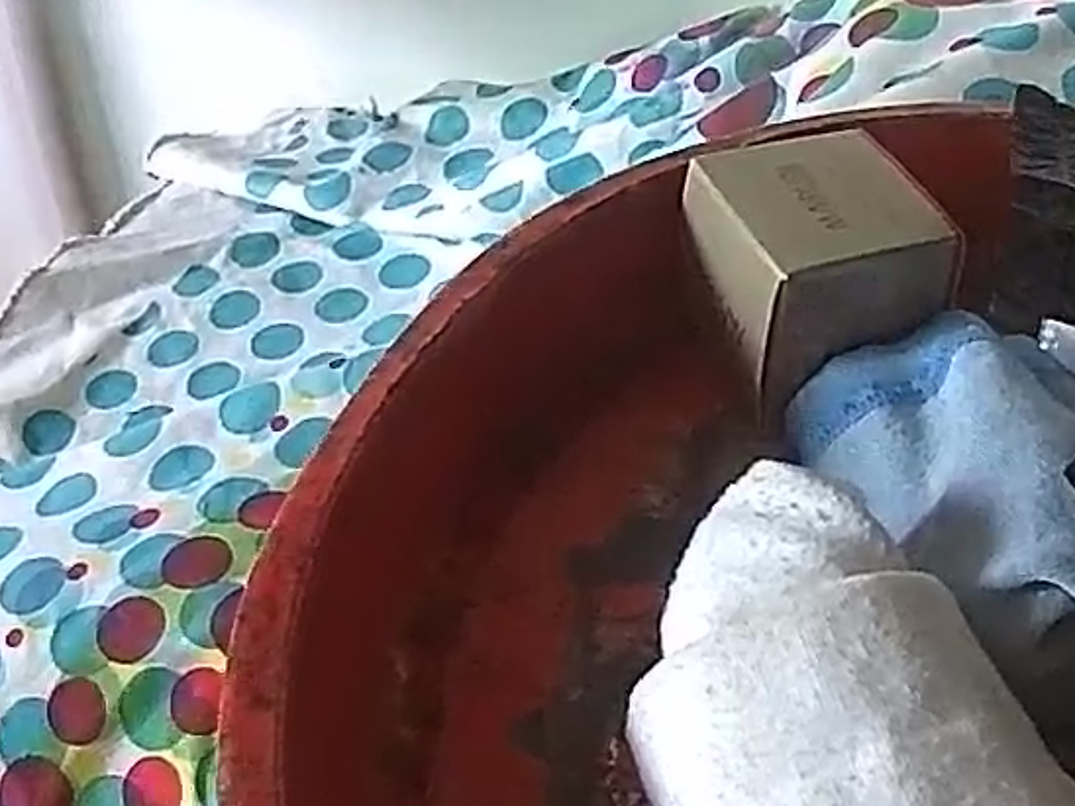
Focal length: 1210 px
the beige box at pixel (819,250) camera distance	22.8 cm.
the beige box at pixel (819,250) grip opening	4.8 cm.
